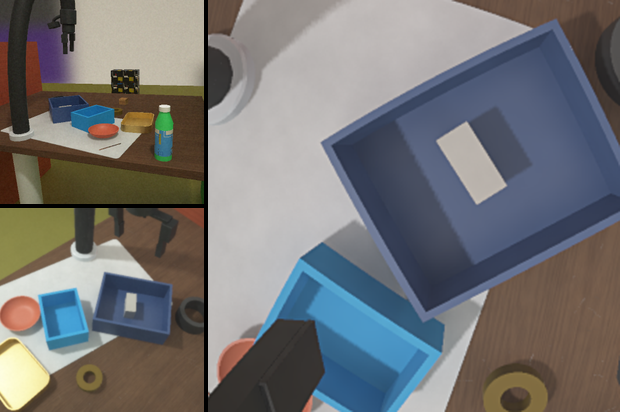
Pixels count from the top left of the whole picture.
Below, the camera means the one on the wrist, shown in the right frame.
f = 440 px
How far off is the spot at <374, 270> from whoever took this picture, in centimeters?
The distance between the lens and the spot at <374, 270> is 42.4 cm.
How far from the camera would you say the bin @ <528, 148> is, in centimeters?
Relative to the camera, the bin @ <528, 148> sits at a depth of 38.8 cm.
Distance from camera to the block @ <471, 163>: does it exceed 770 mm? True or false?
false
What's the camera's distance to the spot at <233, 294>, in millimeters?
The camera sees the spot at <233, 294> at a depth of 447 mm.
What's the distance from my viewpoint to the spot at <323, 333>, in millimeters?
The depth of the spot at <323, 333> is 437 mm.
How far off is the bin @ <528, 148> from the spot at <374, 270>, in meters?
The distance separating the spot at <374, 270> and the bin @ <528, 148> is roughly 0.185 m.
